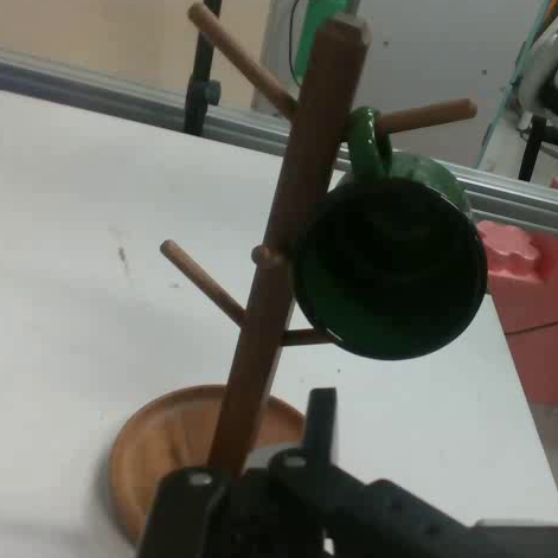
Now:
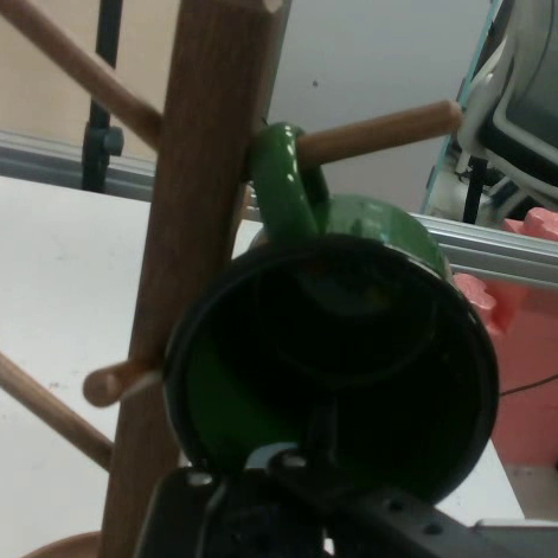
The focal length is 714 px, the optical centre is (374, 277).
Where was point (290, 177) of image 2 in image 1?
[370, 140]
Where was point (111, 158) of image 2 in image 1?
[209, 107]
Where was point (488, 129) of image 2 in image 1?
[548, 89]
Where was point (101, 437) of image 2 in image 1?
[235, 303]
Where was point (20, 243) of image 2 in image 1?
[141, 175]
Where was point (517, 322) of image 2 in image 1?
[557, 273]
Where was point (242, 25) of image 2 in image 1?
[348, 54]
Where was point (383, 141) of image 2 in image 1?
[426, 123]
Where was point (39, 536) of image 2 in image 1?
[170, 387]
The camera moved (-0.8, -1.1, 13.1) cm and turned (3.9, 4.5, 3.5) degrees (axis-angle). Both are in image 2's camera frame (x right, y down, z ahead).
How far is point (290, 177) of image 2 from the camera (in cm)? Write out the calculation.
In image 1: (370, 140)
Lens distortion: small
Corrected for the turn = (370, 140) rotated by (-3.9, -4.5, -3.5) degrees = (307, 192)
Shift in x = 307 − 290 = 17 px
Pixels from centre = 307 − 374 = -67 px
Depth = (focal length × move right − pixels from centre × move ahead) / shift = (714 × (-0.8) − (-67) × 13.1) / 17 = (-571.2 − (-877.7)) / 17 = 306.5 / 17 = 18.0 cm
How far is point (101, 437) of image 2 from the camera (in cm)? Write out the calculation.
In image 1: (235, 303)
Lens distortion: small
Corrected for the turn = (235, 303) rotated by (-3.9, -4.5, -3.5) degrees = (178, 363)
Shift in x = 178 − 101 = 77 px
Pixels from centre = 178 − 374 = -196 px
Depth = (focal length × move right − pixels from centre × move ahead) / shift = (714 × (-0.8) − (-196) × 13.1) / 77 = (-571.2 − (-2567.6)) / 77 = 1996.4 / 77 = 25.9 cm
